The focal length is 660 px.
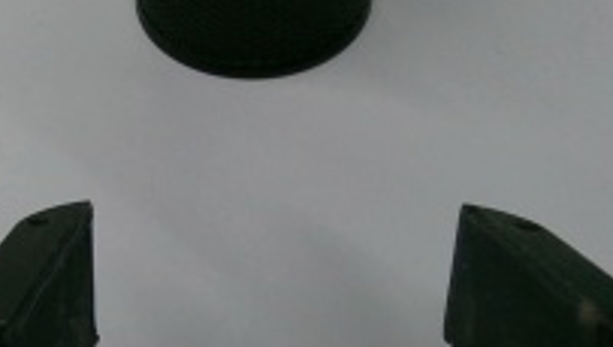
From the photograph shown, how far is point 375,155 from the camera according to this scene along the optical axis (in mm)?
199

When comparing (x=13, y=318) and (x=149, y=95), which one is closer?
(x=13, y=318)

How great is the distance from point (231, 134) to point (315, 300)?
0.194 ft

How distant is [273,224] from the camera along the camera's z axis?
183mm

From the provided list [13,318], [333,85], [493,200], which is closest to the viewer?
[13,318]

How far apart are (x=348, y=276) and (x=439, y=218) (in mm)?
32

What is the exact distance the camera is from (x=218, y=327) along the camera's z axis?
16.5 cm

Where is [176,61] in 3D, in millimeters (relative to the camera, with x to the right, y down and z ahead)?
(-44, -37, 216)

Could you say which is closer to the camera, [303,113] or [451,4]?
[303,113]

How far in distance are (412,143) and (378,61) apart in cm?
3.4

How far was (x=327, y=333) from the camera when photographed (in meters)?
0.17

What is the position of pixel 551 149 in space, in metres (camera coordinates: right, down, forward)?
(0.070, -0.007, 0.205)

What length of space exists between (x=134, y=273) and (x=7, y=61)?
95 mm

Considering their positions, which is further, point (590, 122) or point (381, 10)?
point (381, 10)

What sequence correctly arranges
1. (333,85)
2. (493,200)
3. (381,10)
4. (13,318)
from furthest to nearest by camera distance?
(381,10) → (333,85) → (493,200) → (13,318)

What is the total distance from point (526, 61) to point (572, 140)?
3.2cm

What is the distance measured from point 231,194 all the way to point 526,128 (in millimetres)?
92

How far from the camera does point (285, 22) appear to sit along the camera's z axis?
0.20m

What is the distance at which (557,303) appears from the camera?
0.08 m

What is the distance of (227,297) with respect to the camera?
170 millimetres

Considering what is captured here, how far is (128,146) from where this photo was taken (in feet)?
0.64

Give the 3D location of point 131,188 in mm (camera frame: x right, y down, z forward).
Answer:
(-51, 4, 186)

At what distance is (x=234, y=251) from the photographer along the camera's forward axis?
0.18m
